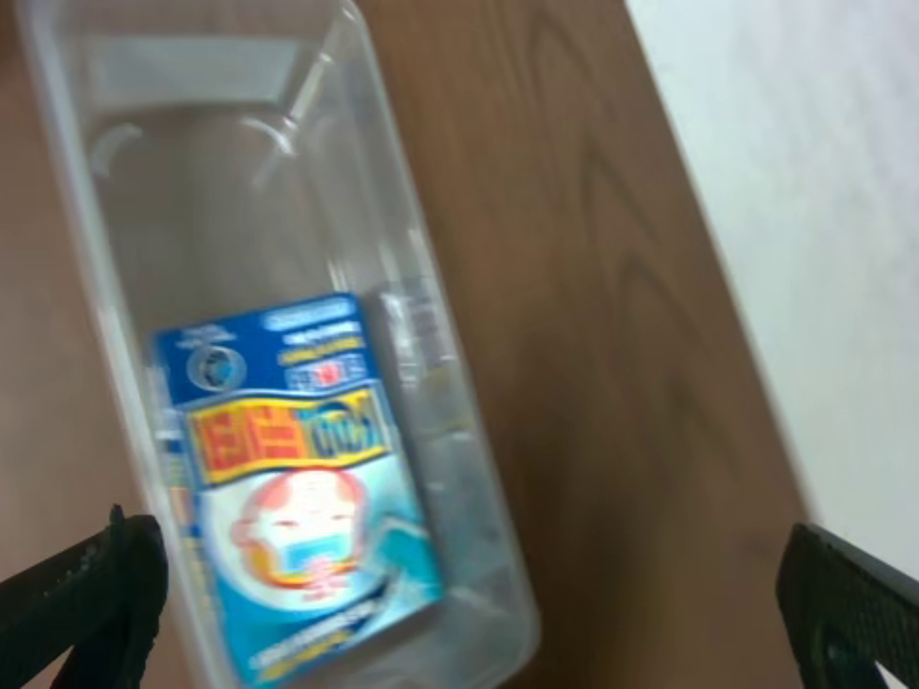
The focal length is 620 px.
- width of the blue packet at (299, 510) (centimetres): 10.8
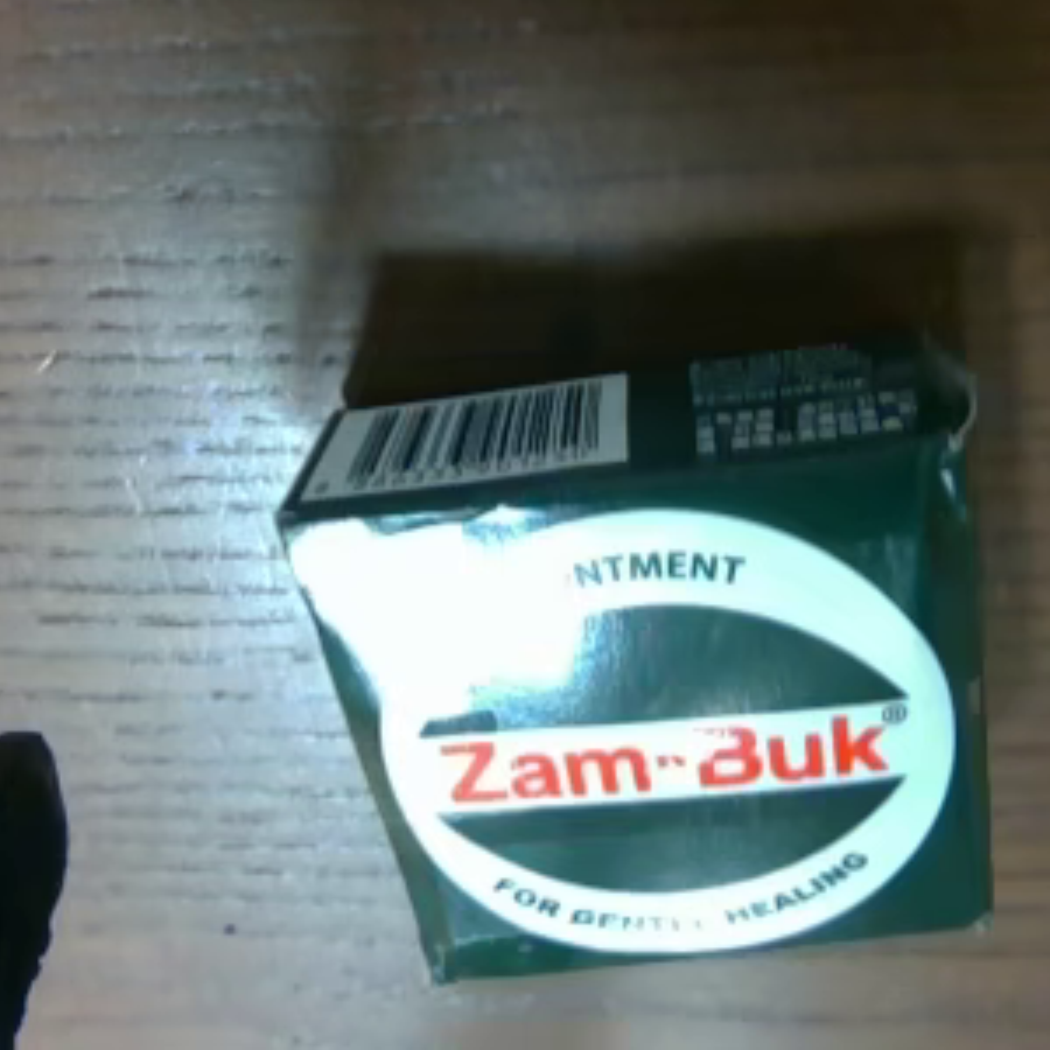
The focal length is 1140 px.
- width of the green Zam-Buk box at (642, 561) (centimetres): 5.9
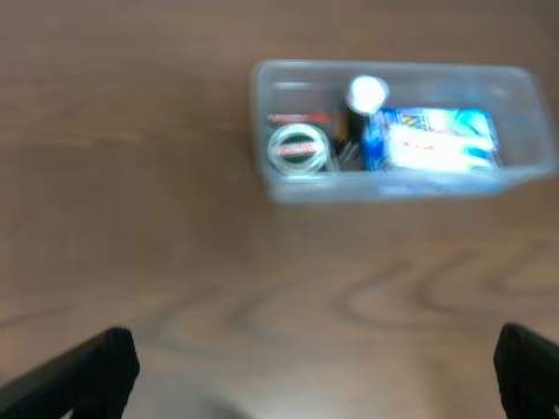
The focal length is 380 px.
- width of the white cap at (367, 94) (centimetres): 3.9
